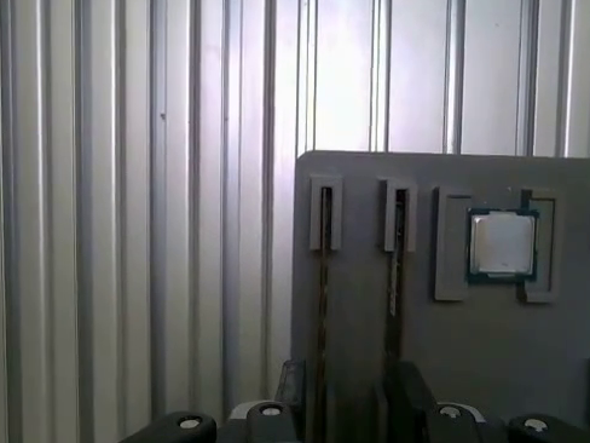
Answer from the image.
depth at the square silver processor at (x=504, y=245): 0.23 meters
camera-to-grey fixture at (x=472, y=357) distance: 0.25 meters
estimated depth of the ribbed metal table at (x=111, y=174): 0.26 meters
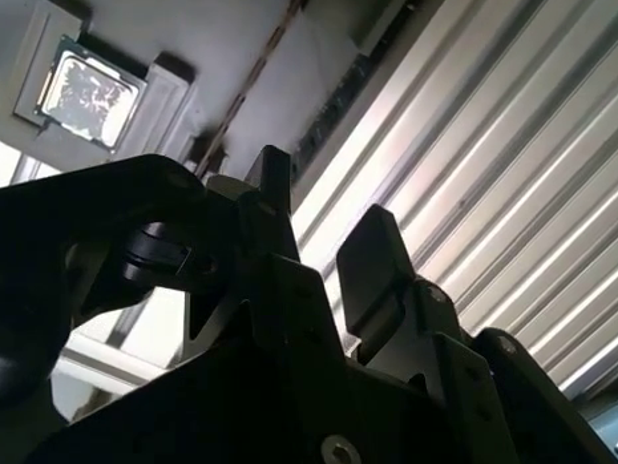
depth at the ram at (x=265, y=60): 0.22 meters
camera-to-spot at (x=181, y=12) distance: 0.21 meters
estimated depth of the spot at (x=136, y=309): 0.30 meters
